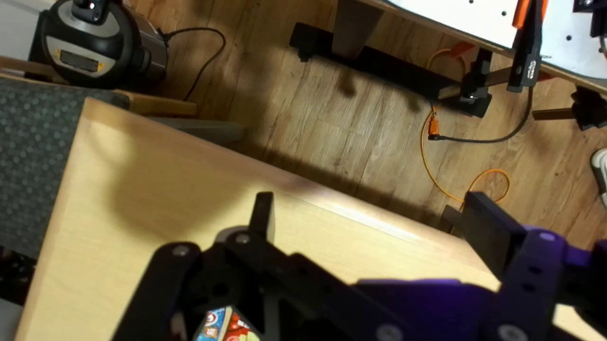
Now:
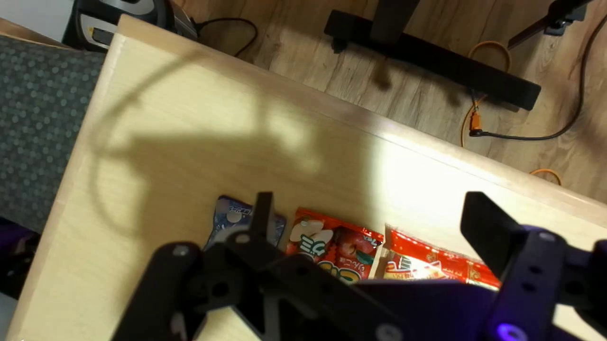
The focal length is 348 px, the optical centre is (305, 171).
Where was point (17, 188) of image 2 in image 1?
[1, 216]
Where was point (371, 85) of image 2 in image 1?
[337, 92]
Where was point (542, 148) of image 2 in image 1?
[494, 149]
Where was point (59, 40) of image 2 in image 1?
[25, 59]
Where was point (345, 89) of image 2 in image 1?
[313, 97]
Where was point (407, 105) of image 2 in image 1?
[370, 111]
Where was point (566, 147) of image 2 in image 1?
[515, 148]
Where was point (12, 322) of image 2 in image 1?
out of view
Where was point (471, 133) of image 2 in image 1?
[430, 137]
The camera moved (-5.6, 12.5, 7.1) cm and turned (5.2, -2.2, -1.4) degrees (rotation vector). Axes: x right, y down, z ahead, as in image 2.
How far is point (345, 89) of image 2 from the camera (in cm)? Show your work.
Match in image 1: (313, 97)
Lens distortion: small
Without the rotation = (313, 97) rotated by (-5.2, 2.2, 1.4) degrees = (328, 130)
Parallax in y = 130 − 89 = 41 px
Pixels from centre = 130 − 171 = -41 px
Depth = (focal length × move down − pixels from centre × move ahead) ÷ parallax = (348 × 12.5 − (-41) × 7.1) ÷ 41 = (4350 − (-291.1)) ÷ 41 = 4641.1 ÷ 41 = 113.2 cm
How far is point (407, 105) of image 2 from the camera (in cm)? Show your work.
Match in image 1: (370, 111)
Lens distortion: small
Without the rotation = (370, 111) rotated by (-5.2, 2.2, 1.4) degrees = (384, 145)
Parallax in y = 145 − 105 = 40 px
Pixels from centre = 145 − 171 = -26 px
Depth = (focal length × move down − pixels from centre × move ahead) ÷ parallax = (348 × 12.5 − (-26) × 7.1) ÷ 40 = (4350 − (-184.6)) ÷ 40 = 4534.6 ÷ 40 = 113.4 cm
